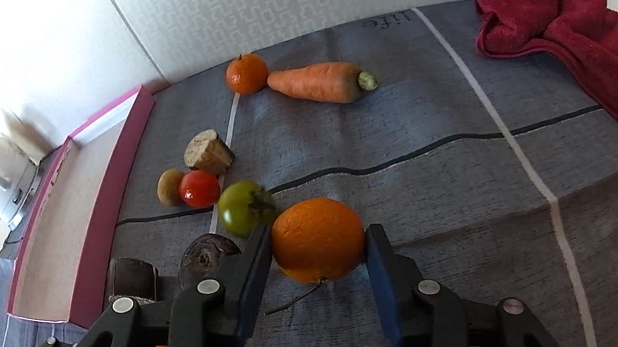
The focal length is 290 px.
**Question:** Pushing the dark beet over toward the carrot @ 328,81: left or right, camera view?
**Answer:** right

**Question:** Which side of the carrot, left or right in the image, would need padding to protect it from a sideways knock against the red tomato @ 198,189?
**Answer:** left

**Question:** To find the dark beet in a copy of this photo rotated 180 degrees, should you look on the left or right?
**Answer:** right

**Question:** Treated as a south-up map, would the carrot lie to the south of the red tomato @ 198,189?
**Answer:** yes

**Question:** If the gripper ignored the item closer to the image's top edge, which of the red tomato @ 198,189 or the dark beet would it pick?
**Answer:** the dark beet

